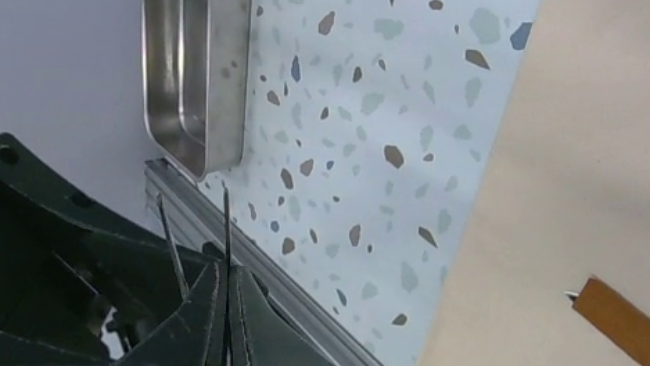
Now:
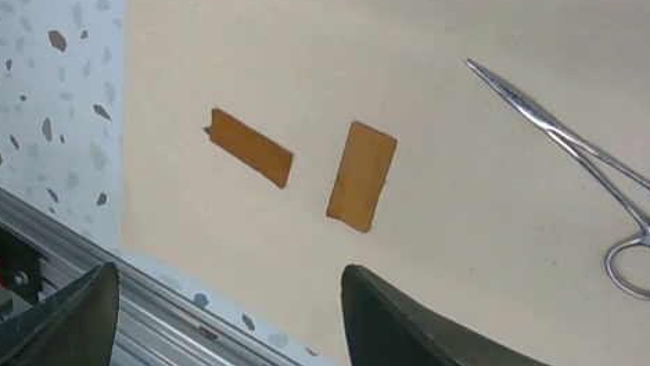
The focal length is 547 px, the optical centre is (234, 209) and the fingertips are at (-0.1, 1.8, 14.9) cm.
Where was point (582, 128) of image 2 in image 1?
out of view
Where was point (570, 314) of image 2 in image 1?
out of view
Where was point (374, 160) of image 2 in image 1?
out of view
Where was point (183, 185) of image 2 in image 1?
[517, 342]
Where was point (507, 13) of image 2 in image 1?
out of view
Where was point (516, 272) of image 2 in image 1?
out of view
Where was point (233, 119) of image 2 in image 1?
[619, 297]
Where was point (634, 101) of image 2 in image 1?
out of view
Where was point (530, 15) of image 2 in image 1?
out of view
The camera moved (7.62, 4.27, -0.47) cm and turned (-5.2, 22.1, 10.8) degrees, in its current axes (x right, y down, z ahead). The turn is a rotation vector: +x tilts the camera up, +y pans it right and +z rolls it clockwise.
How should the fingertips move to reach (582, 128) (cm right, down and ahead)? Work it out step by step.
Same point in image 1: out of view, so can't triangulate
Estimated depth ≈ 21.6 cm
Right of the camera ≈ 13.9 cm
Down from the camera ≈ -3.2 cm
Offset = (right, down, depth) - fingertips = (13.9, -3.2, 21.6) - (-0.1, 1.8, 14.9) = (14.0, -5.0, 6.7) cm
Is that point where the fingertips would close? no
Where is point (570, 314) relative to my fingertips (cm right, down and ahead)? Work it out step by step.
Same point in image 1: out of view, so can't triangulate
Estimated depth ≈ 24.9 cm
Right of the camera ≈ 15.5 cm
Down from the camera ≈ 4.8 cm
Offset = (right, down, depth) - fingertips = (15.5, 4.8, 24.9) - (-0.1, 1.8, 14.9) = (15.6, 3.0, 10.0) cm
Is that point where the fingertips would close? no
